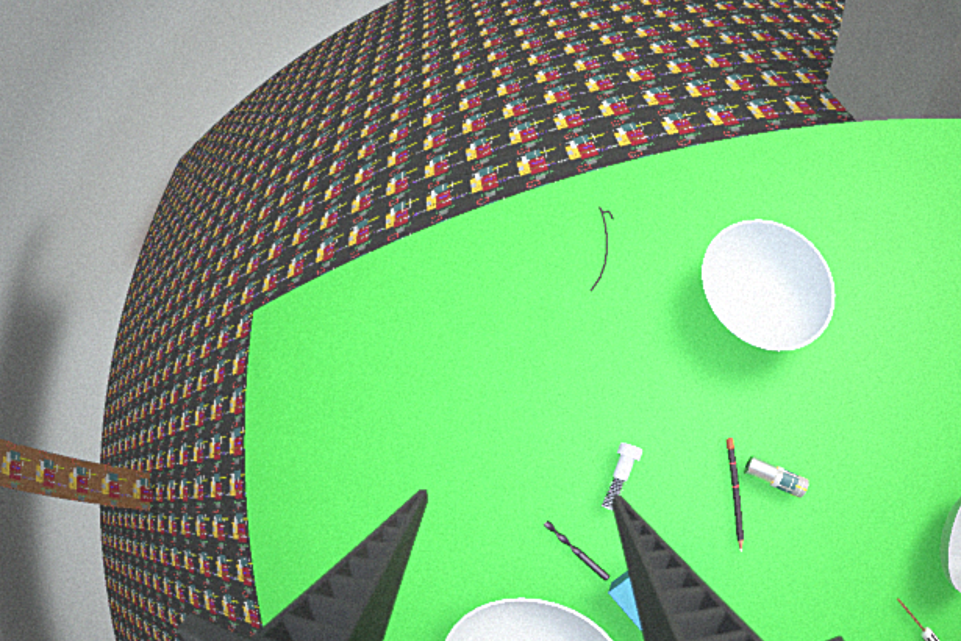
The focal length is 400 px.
- Gripper needs to go left or right to reach the battery? Tell me briefly.
- right
- From the tips of the fingers, how far is it to the bowl at 768,285? [mm] Tell me briefly.
- Around 412 millimetres to the bowl at 768,285.
- The pencil: still ahead of the fingertips after they advance 420 millimetres in the direction they face? Write 1 for yes and 0 for no.
- 0
- For the gripper to line up with the drill bit at 578,552, what vertical move in the gripper's frame is needed? [mm] Tell me briefly.
- It's 206 millimetres down.
- The pencil: does the gripper go up or down in its camera picture to point straight at it? Tell me briefly.
- Down, as the camera sees it.
- Please report the distance between the fingertips and the bolt. [mm] Tell me briefly.
- 275 millimetres, roughly.
- fingers to the surface at 628,383 how far
[mm] Tell me briefly.
- approx 314 millimetres
- Is the surface at 488,436 at a distance of less than 600 millimetres from the tips of the gripper fingers? Write 1 for yes and 0 for no.
- 1
